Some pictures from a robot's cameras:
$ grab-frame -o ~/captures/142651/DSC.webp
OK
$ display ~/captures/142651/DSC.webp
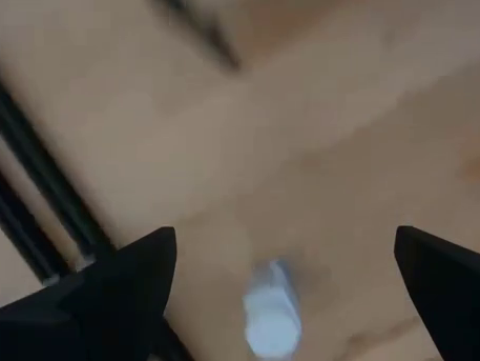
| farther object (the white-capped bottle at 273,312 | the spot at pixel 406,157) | The spot at pixel 406,157. |
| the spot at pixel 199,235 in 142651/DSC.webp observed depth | 325 mm. |
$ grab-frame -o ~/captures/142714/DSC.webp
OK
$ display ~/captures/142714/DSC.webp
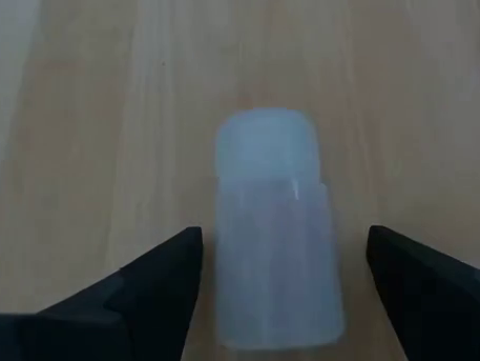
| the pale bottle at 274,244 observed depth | 94 mm. |
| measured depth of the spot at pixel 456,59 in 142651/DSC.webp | 279 mm. |
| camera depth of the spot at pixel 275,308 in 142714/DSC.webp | 90 mm. |
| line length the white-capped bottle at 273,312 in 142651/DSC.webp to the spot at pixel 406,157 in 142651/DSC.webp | 178 mm. |
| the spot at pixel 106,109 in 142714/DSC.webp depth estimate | 142 mm. |
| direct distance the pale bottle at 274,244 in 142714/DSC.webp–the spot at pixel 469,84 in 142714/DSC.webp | 97 mm. |
